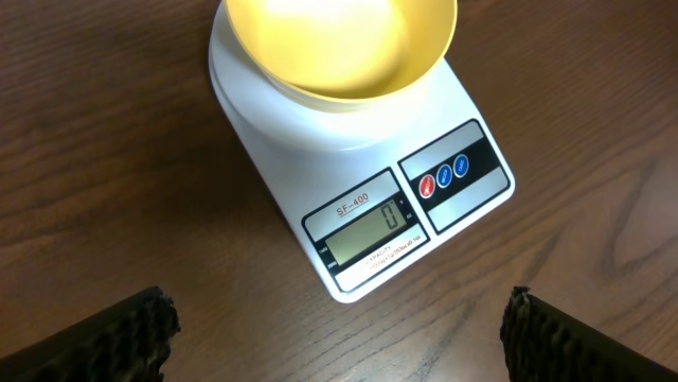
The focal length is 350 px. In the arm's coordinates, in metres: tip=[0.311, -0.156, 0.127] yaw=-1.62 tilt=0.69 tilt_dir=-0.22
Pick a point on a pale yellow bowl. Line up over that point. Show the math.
Pale yellow bowl: pixel (346, 51)
Spot straight below the gripper: (310, 287)
Offset right in the image ≈ 0.015 m
Offset up in the image ≈ 0.144 m
Image right, in the arm's axes = (cos(yaw), sin(yaw)) = (cos(-1.62), sin(-1.62)) = (-0.049, -0.999)
Image up, in the arm's axes = (-sin(yaw), cos(yaw)) = (0.999, -0.049)
Move = offset right × image right + offset up × image up = 0.015 × (-0.049, -0.999) + 0.144 × (0.999, -0.049) = (0.143, -0.022) m
New position = tip + move = (0.311, -0.156) + (0.143, -0.022) = (0.454, -0.178) m
Distance to move = √(0.143² + (-0.022)²) = 0.145 m
Lined up before the move (within 0.02 m)? 0.145 ≥ 0.02, so no
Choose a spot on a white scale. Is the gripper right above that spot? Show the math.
White scale: pixel (400, 174)
Spot straight below the gripper: (310, 287)
Offset right in the image ≈ 0.055 m
Offset up in the image ≈ 0.073 m
Image right, in the arm's axes = (cos(yaw), sin(yaw)) = (cos(-1.62), sin(-1.62)) = (-0.049, -0.999)
Image up, in the arm's axes = (-sin(yaw), cos(yaw)) = (0.999, -0.049)
Move = offset right × image right + offset up × image up = 0.055 × (-0.049, -0.999) + 0.073 × (0.999, -0.049) = (0.070, -0.059) m
New position = tip + move = (0.311, -0.156) + (0.070, -0.059) = (0.381, -0.215) m
Distance to move = √(0.070² + (-0.059)²) = 0.092 m
Lined up (within 0.02 m)? 0.092 ≥ 0.02, so no
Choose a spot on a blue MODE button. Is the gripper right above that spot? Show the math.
Blue MODE button: pixel (462, 159)
Spot straight below the gripper: (310, 287)
Offset right in the image ≈ 0.099 m
Offset up in the image ≈ 0.086 m
Image right, in the arm's axes = (cos(yaw), sin(yaw)) = (cos(-1.62), sin(-1.62)) = (-0.049, -0.999)
Image up, in the arm's axes = (-sin(yaw), cos(yaw)) = (0.999, -0.049)
Move = offset right × image right + offset up × image up = 0.099 × (-0.049, -0.999) + 0.086 × (0.999, -0.049) = (0.081, -0.103) m
New position = tip + move = (0.311, -0.156) + (0.081, -0.103) = (0.392, -0.259) m
Distance to move = √(0.081² + (-0.103)²) = 0.131 m
Lined up (within 0.02 m)? 0.131 ≥ 0.02, so no
